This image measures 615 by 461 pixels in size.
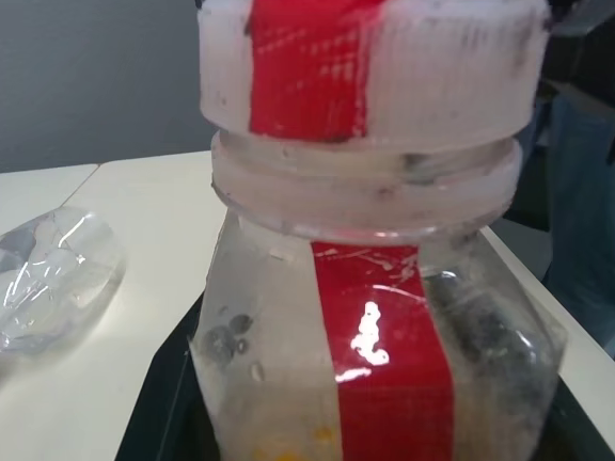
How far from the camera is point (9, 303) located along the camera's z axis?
265mm

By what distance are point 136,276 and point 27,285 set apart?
0.07 m

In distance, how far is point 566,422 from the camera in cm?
6.2

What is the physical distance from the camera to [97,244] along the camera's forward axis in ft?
1.14

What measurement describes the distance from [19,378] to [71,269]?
0.10m

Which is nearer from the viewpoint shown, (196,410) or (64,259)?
(196,410)

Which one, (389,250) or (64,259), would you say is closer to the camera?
(389,250)

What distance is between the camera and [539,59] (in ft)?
0.19

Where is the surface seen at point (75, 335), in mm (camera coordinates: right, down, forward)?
(-146, 66, 259)

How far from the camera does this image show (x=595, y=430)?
62mm

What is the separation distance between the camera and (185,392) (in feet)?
0.20

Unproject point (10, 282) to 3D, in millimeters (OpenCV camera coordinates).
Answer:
(-195, 34, 268)

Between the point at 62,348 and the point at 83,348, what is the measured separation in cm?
1.4

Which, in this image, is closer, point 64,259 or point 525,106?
point 525,106

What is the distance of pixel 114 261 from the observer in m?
0.32

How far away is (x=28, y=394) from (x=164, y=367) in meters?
0.22

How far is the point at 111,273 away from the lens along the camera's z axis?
0.31m

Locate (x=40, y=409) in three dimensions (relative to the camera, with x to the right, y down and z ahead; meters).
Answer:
(-0.142, 0.095, 0.217)

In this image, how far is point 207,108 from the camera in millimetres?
60

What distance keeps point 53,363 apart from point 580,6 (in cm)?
28.8
